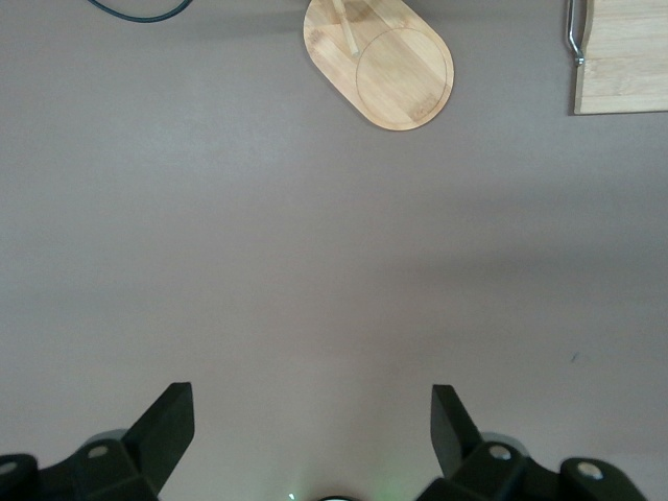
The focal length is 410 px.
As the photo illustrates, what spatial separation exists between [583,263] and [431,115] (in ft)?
1.03

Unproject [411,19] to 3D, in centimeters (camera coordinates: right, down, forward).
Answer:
(9.6, -30.5, 51.9)

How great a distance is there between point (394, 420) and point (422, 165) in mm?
407

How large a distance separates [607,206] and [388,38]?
0.39 m

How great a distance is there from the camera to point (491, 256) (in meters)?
0.59

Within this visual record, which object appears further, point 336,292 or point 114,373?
point 114,373

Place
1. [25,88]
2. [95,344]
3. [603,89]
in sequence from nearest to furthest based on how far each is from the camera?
1. [603,89]
2. [25,88]
3. [95,344]

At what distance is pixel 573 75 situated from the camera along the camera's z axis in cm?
53.4

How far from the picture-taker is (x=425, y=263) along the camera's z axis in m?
0.60

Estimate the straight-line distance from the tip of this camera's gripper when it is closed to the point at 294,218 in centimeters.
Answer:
44.7

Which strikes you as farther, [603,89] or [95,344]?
[95,344]

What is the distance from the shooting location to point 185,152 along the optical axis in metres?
0.58

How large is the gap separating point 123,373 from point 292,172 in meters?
0.43

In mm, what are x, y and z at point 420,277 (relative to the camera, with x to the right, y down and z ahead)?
(123, 33, 605)

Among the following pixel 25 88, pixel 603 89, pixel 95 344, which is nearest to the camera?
pixel 603 89

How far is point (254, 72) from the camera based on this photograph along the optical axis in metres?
0.55

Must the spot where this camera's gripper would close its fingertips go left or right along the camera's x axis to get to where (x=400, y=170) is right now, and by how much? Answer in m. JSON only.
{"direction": "right", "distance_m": 0.099}

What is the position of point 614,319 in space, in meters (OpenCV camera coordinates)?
(0.419, 0.099, 0.607)

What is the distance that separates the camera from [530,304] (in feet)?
1.99

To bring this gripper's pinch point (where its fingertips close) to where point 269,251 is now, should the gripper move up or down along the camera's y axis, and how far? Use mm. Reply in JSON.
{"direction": "up", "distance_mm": 68}

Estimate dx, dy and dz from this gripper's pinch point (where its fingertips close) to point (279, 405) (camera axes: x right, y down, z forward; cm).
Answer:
(-8.5, 18.5, 49.7)

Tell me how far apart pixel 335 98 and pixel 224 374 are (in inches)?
17.95

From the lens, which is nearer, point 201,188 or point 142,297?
point 201,188

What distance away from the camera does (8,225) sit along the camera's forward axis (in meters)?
0.61

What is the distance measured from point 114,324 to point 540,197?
2.216 ft

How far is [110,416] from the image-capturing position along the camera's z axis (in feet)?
2.23

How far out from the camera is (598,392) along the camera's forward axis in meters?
0.63
